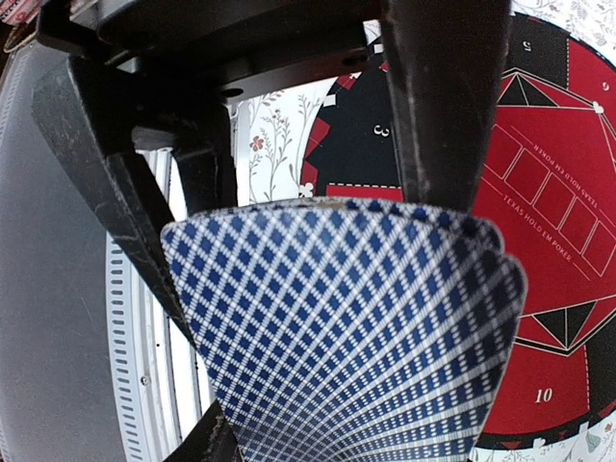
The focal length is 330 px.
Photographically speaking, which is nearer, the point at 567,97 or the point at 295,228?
the point at 295,228

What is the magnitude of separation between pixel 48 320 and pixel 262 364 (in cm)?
43.3

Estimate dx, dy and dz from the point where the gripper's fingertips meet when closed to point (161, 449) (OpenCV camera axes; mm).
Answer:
(-163, 188, 184)

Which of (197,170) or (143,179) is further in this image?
(197,170)

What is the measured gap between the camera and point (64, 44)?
5.3cm

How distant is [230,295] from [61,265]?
15.97 inches

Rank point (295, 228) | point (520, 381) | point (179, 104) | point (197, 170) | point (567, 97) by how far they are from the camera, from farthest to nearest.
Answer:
point (567, 97) → point (520, 381) → point (197, 170) → point (179, 104) → point (295, 228)

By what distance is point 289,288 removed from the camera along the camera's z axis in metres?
0.054

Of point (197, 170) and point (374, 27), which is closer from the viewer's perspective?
point (197, 170)

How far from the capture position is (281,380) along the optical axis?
0.198ft

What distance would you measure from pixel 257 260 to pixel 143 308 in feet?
1.003

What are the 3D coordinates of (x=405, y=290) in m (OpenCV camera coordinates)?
(0.016, 0.010, 0.051)

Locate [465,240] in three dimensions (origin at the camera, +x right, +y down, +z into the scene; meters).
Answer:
(0.024, 0.002, 0.047)

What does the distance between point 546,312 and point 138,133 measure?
0.325 metres

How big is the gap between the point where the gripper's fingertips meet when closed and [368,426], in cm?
3.7

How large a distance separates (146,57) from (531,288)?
31.5 cm

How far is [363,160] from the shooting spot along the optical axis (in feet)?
0.944

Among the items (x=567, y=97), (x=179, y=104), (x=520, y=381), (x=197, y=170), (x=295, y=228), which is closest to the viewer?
(x=295, y=228)

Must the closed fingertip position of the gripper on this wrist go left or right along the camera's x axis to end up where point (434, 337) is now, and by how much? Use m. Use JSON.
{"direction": "right", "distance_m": 0.020}

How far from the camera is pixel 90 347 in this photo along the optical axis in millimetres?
307

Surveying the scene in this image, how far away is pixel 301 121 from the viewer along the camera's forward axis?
0.997 ft

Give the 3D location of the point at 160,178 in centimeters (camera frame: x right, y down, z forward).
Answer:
(-15.8, -5.4, 32.1)

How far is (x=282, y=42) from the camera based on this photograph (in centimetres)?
8.2

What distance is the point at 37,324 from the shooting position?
0.326 metres

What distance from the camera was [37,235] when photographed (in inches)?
13.62

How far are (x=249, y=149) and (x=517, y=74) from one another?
0.969 ft

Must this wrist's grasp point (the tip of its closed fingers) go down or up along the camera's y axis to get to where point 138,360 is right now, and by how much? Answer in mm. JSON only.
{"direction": "down", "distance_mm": 86}
